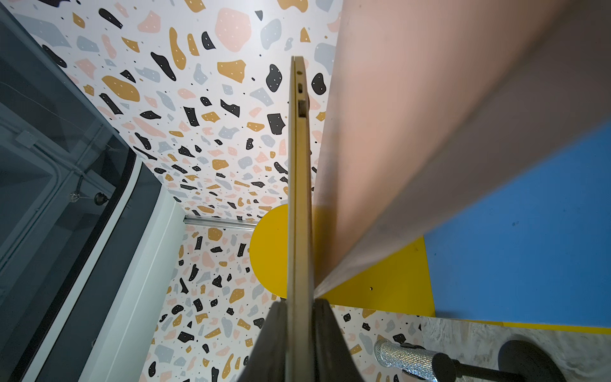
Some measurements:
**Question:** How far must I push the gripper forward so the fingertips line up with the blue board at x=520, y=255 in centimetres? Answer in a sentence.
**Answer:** The gripper's remaining advance to be level with the blue board is 14.9 cm.

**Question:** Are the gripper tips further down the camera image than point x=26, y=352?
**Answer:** No.

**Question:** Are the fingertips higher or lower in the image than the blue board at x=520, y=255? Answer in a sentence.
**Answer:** The fingertips are lower in the image.

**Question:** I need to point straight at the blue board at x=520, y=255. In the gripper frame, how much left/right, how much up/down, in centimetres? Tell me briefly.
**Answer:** You'd move 27.9 cm to the right and 10.4 cm down.

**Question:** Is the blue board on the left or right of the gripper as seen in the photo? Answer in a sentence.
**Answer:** Relative to my fingers, the blue board is on my right.

